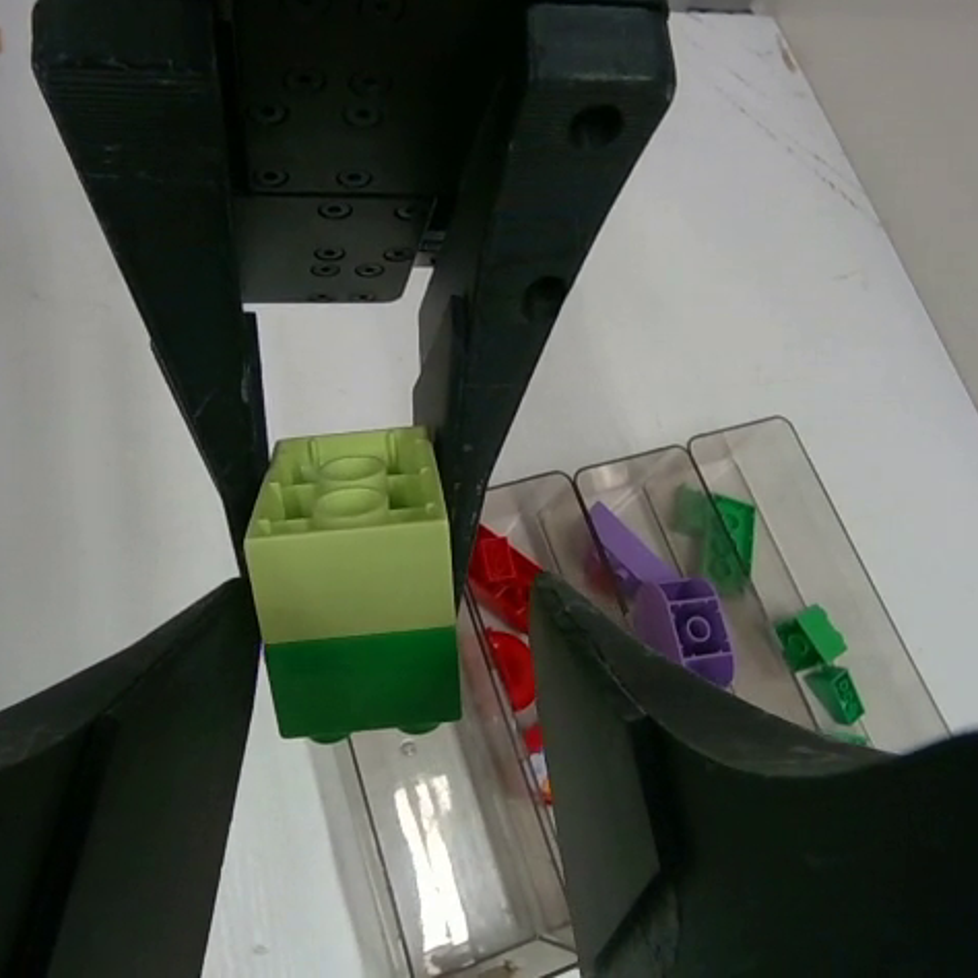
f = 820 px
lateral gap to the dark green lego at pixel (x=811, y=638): Right: 23.5 cm
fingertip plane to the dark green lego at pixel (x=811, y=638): 15.7 cm
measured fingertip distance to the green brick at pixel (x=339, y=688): 2.0 cm
